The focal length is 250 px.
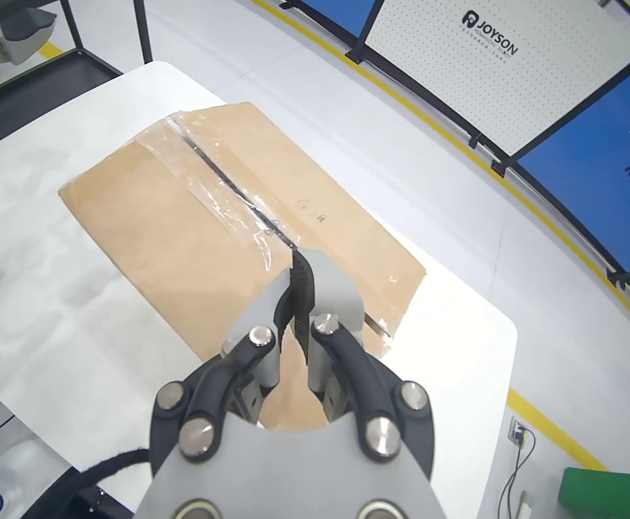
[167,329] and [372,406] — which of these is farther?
[167,329]

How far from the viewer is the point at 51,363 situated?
10.87 inches

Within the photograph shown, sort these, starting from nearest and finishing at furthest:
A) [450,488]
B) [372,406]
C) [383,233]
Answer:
[372,406] < [383,233] < [450,488]

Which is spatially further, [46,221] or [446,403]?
[446,403]

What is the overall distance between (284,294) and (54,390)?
14.40 inches

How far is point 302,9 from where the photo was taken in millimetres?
1905

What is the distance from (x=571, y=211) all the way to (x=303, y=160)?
108.00 inches

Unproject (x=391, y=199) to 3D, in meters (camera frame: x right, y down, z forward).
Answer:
(0.460, -0.345, 1.502)

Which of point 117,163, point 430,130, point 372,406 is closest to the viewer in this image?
point 372,406

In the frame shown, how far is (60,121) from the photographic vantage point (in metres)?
0.378

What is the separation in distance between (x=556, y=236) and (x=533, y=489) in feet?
5.989

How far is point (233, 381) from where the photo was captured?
7.0 centimetres

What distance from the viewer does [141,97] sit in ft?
1.469

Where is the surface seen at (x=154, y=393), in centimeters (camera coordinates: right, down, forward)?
(-20.3, 17.2, 30.3)

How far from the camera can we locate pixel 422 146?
1827 millimetres

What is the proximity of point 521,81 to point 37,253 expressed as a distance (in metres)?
2.502

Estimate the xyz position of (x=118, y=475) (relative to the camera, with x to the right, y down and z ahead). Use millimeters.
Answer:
(-226, 250, 263)

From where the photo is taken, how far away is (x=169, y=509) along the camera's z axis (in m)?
0.044

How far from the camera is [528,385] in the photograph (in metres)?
1.344

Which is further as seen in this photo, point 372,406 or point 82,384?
point 82,384

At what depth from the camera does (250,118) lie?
0.989ft

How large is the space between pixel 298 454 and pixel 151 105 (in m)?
0.610

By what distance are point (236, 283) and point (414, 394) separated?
0.180 metres
